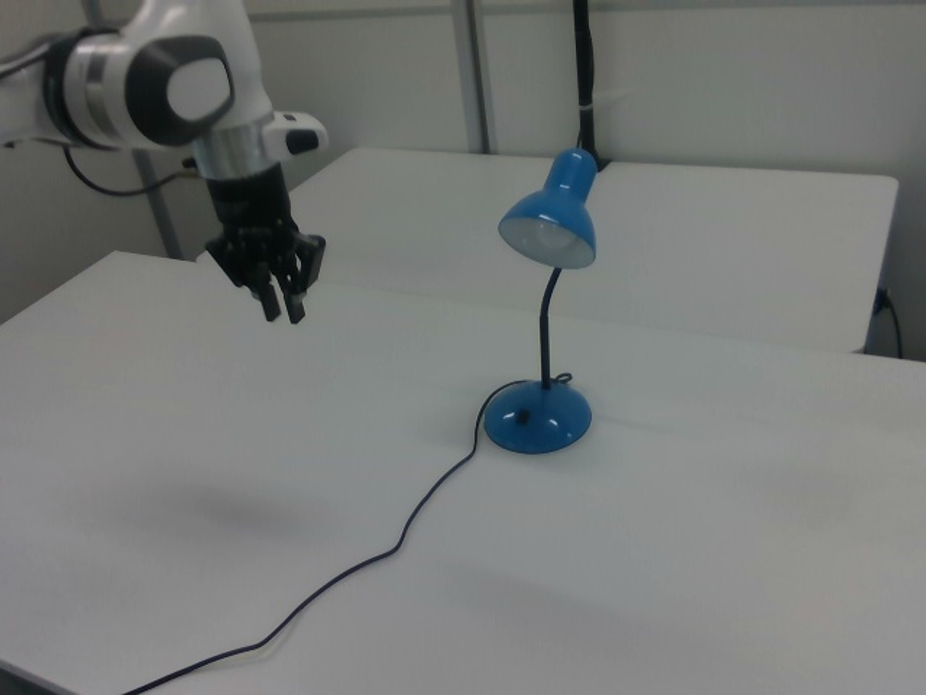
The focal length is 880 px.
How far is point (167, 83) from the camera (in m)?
0.714
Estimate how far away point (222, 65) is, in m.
0.760
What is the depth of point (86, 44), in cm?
73.8
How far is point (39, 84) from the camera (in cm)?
74.5
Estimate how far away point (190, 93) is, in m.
0.734
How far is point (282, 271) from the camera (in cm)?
91.7
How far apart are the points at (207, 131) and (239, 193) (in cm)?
6.6
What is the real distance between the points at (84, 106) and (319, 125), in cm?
21.8
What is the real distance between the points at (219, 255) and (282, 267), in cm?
7.3
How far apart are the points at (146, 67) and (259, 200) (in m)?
0.183
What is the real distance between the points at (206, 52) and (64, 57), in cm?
11.8
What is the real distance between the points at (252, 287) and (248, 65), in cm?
24.1
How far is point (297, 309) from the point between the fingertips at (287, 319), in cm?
3.0
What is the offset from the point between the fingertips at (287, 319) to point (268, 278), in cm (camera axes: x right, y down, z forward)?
-1.8, -4.4, -1.4
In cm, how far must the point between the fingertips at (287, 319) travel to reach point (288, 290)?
5.2
